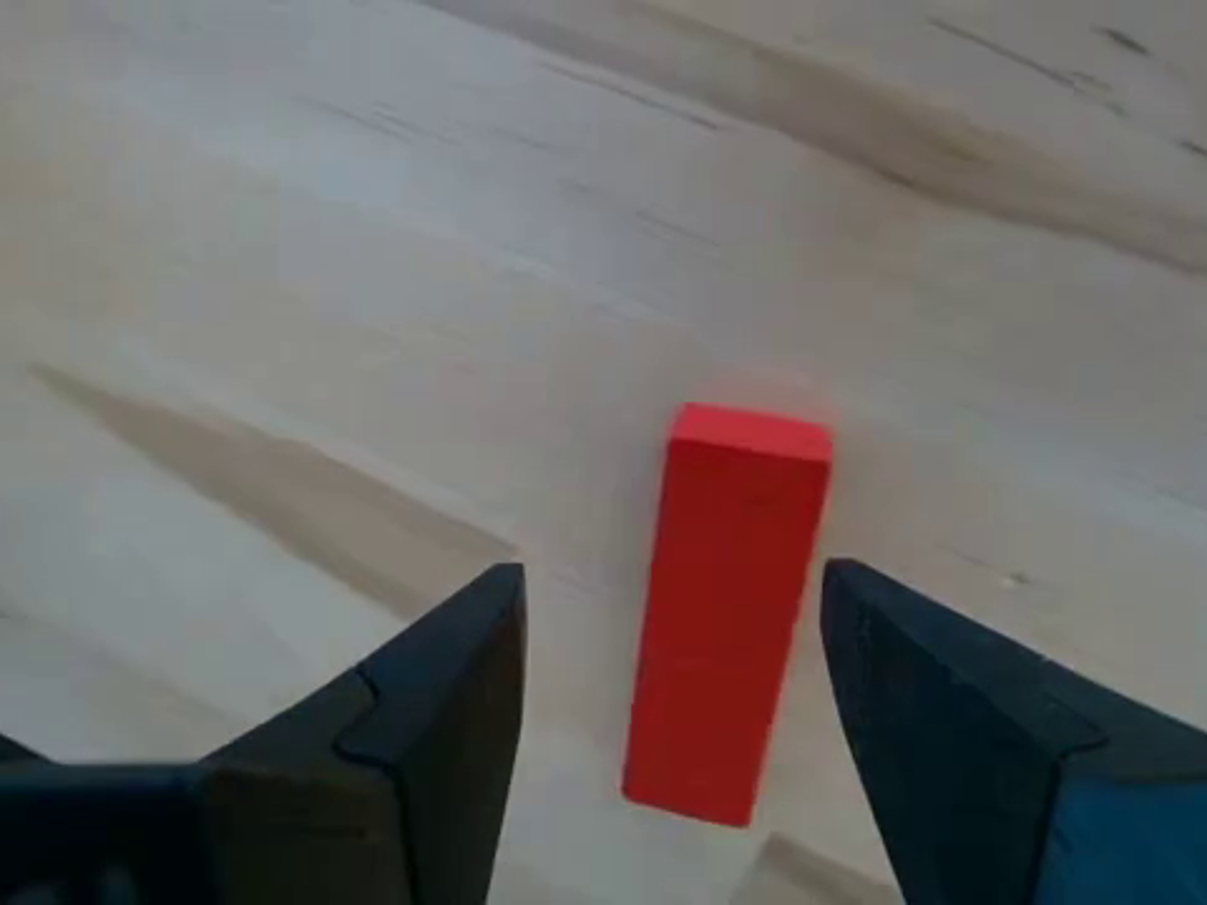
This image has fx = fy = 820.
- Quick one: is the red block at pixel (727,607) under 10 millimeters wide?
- No
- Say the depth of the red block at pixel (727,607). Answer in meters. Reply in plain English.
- The z-distance from the camera to the red block at pixel (727,607) is 0.131 meters.
